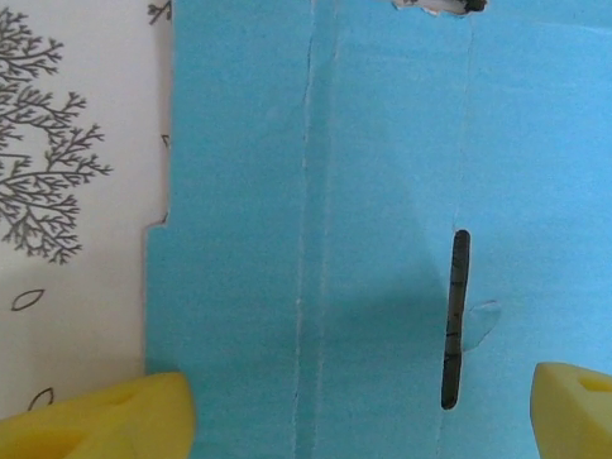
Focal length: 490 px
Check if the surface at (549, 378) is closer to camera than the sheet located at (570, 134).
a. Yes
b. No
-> a
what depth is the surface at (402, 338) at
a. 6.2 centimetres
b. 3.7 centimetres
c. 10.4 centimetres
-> c
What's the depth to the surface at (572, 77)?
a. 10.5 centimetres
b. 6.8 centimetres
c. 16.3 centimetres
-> a
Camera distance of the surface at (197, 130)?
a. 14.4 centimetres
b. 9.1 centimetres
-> b
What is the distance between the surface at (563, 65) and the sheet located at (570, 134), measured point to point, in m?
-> 0.016 metres
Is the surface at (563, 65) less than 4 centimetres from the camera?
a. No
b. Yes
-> a
